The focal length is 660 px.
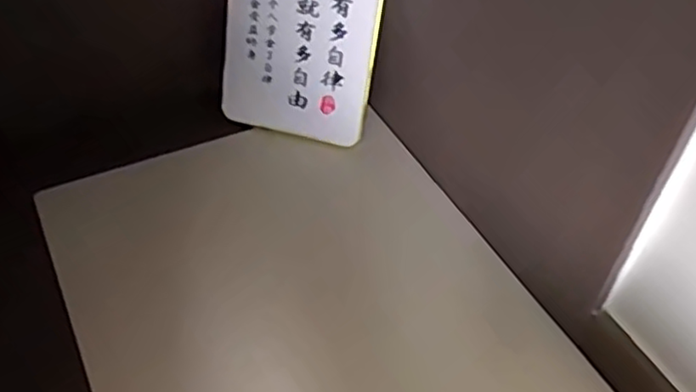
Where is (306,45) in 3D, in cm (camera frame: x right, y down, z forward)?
(-5.0, -18.5, 82.0)

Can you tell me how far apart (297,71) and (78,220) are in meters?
0.337

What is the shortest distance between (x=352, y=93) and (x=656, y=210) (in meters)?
0.413

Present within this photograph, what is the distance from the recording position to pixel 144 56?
1032mm

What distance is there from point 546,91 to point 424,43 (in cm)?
17.3

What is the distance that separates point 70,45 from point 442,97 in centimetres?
51.0

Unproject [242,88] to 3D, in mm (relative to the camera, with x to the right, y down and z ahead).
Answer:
(-136, -139, 870)

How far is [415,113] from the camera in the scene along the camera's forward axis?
0.854 meters

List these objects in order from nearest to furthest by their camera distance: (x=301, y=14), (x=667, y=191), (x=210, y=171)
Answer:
(x=667, y=191) → (x=301, y=14) → (x=210, y=171)

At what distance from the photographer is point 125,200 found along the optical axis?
2.890ft

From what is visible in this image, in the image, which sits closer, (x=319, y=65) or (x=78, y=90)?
(x=319, y=65)

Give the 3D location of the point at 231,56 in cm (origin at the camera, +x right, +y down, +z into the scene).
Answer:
(-14.6, -17.7, 85.1)

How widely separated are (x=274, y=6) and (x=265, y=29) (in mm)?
30

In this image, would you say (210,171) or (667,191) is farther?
(210,171)

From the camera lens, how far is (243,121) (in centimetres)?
89.5

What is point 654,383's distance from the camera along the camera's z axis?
2.002 ft

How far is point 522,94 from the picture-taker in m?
0.850

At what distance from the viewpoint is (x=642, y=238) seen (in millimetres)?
572

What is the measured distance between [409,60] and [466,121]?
10.8 cm

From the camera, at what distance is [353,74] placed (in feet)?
2.704

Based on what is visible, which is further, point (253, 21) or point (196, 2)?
point (196, 2)

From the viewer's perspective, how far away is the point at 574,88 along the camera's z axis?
839mm

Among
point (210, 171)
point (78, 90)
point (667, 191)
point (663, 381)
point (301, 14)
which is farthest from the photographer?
point (78, 90)
